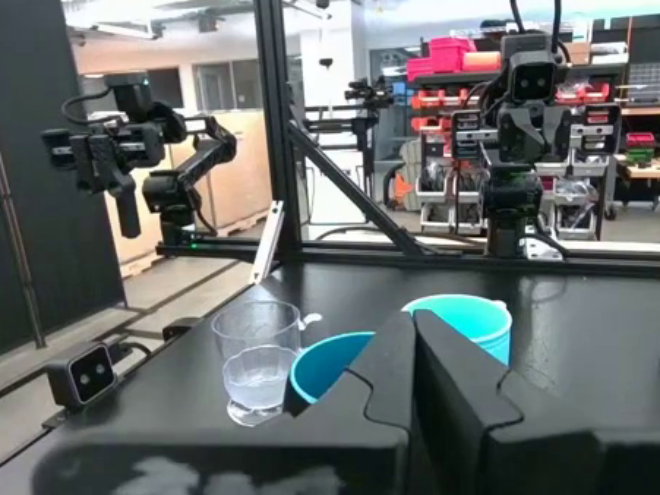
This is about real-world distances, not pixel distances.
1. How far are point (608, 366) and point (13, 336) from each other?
2.693m
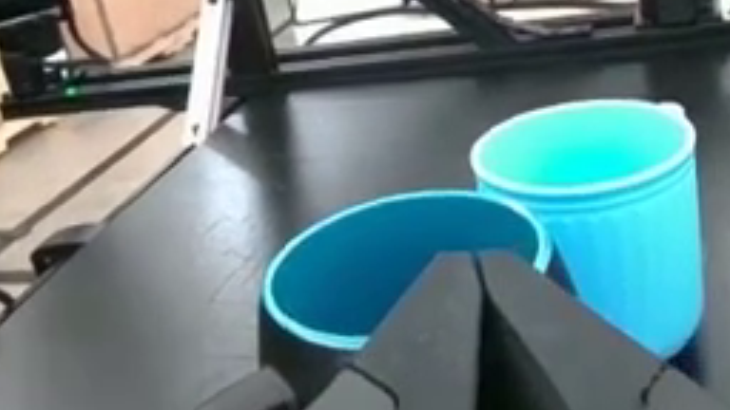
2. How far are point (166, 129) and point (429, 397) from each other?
3.638m
